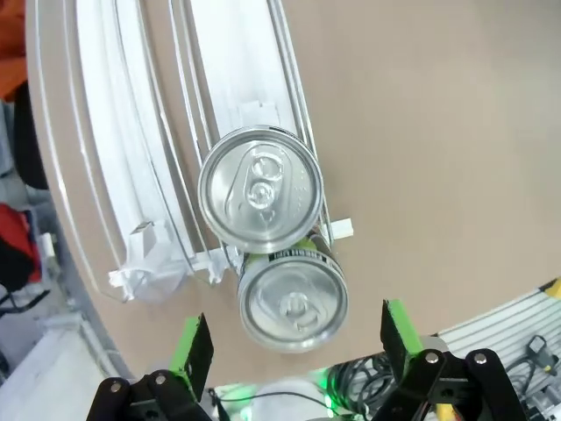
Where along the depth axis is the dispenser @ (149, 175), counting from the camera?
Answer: Approx. 26.5 cm.
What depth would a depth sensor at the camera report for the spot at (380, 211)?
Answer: Approx. 29.6 cm.
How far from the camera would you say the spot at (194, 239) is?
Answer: Approx. 28.7 cm.
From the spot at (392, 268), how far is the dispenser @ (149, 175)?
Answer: Approx. 25.5 cm.
